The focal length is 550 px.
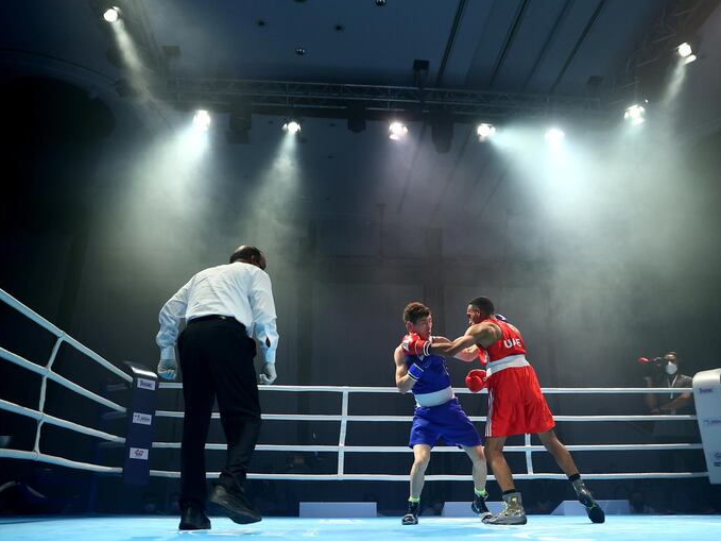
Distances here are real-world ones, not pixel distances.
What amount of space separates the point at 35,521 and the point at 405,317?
87.1 inches

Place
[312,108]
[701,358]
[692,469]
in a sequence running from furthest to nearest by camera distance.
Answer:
1. [701,358]
2. [312,108]
3. [692,469]

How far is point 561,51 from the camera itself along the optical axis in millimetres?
6221

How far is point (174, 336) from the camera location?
8.57 ft

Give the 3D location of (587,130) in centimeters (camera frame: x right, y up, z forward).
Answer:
(308, 190, 741)

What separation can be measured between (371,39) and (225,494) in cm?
520

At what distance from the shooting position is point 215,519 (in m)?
3.31

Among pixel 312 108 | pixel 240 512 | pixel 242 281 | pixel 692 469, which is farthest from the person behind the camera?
pixel 312 108

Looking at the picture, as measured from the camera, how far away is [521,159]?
820 centimetres

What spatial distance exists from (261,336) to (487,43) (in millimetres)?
4972

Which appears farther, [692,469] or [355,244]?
[355,244]

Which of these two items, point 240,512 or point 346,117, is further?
point 346,117

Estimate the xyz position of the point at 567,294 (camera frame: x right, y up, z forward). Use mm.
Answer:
(3916, -463, 10333)

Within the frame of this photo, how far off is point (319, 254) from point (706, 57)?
260 inches

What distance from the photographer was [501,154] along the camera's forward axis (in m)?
8.11

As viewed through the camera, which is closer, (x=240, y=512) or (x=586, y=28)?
(x=240, y=512)

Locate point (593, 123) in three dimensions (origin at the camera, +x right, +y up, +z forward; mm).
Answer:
(3009, 1895, 7076)

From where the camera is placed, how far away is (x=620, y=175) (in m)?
8.29

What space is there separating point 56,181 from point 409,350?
7.30 metres

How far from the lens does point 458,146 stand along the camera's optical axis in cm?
797

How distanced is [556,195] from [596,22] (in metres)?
3.32

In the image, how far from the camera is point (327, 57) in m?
6.32

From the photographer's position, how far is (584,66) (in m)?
6.47
